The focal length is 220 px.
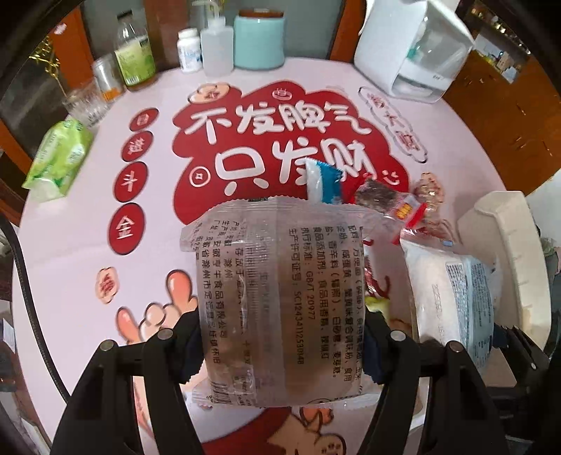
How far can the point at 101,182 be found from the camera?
0.216 m

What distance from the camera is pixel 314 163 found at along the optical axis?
224 millimetres

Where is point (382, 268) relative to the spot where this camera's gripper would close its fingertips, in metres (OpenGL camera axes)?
(0.113, 0.001, -0.085)

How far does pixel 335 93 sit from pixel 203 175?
0.295 m

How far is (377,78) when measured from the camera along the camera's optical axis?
1.136 feet

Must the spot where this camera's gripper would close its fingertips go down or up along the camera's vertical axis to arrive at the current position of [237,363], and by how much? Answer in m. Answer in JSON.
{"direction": "down", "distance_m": 0.023}

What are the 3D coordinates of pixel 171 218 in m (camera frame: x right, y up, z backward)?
(-0.115, 0.021, -0.210)

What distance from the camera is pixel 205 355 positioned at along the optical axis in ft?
0.279

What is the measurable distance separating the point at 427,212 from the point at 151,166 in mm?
355

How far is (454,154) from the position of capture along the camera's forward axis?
329 millimetres

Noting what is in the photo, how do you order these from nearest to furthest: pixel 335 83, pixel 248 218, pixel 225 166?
pixel 248 218 < pixel 225 166 < pixel 335 83

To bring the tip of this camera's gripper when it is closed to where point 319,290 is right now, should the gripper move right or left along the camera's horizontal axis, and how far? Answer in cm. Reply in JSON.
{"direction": "right", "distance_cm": 1.8}

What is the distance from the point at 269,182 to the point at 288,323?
0.595 feet

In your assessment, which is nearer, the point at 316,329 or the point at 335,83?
the point at 316,329

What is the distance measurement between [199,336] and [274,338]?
0.110 feet

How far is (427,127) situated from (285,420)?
559 millimetres

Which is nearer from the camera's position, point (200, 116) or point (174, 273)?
point (174, 273)

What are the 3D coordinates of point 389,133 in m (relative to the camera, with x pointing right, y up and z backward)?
(0.190, 0.180, -0.306)

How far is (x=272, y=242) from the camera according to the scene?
91 mm

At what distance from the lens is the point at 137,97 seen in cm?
28.9

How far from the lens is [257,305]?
88 mm

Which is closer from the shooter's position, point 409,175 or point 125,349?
point 125,349

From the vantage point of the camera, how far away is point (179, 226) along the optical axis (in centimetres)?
20.8

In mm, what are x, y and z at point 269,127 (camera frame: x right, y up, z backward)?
(-13, 154, -273)

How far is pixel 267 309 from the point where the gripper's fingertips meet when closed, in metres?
0.043

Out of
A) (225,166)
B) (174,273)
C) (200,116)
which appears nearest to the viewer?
(174,273)

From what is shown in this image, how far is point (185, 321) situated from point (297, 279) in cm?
5.5
